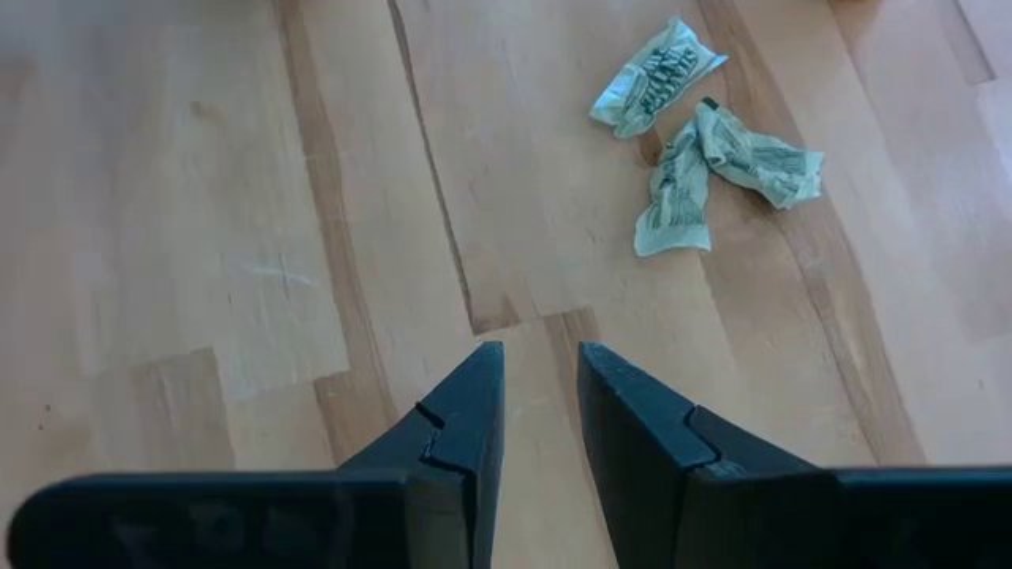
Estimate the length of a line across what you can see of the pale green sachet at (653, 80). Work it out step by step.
Physical span ≈ 2.2 cm
Opposite edges: (633, 58), (673, 101)
Apparent span = sqrt((673 - 633)^2 + (101 - 58)^2) = 59 px
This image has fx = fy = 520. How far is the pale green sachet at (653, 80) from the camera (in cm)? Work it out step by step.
Distance = focal length * physical span / apparent span = 520 * 2.2 / 59 = 19.4 cm
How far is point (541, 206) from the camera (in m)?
0.19
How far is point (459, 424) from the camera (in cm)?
7.0
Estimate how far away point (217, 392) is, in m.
0.17
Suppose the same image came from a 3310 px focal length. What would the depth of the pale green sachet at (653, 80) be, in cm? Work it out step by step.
Distance = focal length * physical span / apparent span = 3310 * 2.2 / 59 = 123.4 cm
